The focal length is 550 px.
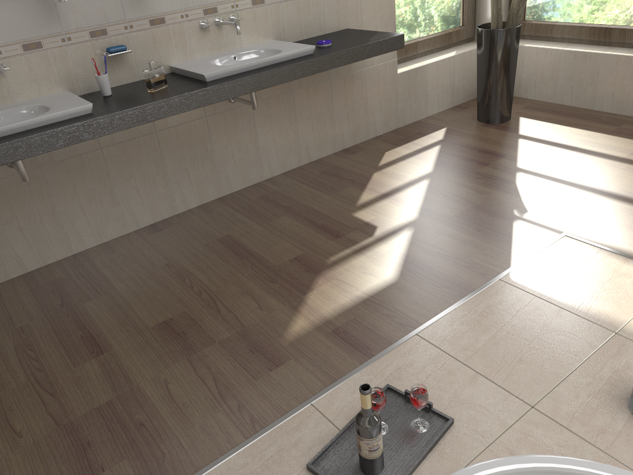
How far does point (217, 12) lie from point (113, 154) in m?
0.94

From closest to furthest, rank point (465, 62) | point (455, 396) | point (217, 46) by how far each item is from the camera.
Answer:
point (455, 396) → point (217, 46) → point (465, 62)

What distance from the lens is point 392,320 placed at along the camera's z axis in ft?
7.04

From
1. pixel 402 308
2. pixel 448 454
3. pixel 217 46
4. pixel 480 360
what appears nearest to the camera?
pixel 448 454

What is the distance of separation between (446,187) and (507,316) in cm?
118

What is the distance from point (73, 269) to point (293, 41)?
1803 millimetres

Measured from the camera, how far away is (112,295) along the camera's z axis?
2517 mm

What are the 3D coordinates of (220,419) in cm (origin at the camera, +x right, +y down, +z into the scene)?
(-31, 60, 180)

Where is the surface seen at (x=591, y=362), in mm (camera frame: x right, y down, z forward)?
(925, 421, 1842)

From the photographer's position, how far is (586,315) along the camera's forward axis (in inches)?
80.7

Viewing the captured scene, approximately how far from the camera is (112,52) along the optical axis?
2.61 metres

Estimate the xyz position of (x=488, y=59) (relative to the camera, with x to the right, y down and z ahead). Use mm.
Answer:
(1166, -1208, 3725)

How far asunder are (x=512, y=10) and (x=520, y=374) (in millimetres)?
2731

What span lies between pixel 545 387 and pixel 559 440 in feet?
0.68

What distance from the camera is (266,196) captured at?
3.27 meters

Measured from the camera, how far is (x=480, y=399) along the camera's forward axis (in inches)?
69.1

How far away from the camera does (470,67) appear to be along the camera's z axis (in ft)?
14.3

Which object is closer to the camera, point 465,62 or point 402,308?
point 402,308

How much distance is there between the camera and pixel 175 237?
2953mm

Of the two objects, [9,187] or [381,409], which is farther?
[9,187]

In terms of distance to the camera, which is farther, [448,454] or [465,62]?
[465,62]

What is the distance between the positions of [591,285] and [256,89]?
1737 millimetres

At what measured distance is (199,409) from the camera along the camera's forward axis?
185 centimetres
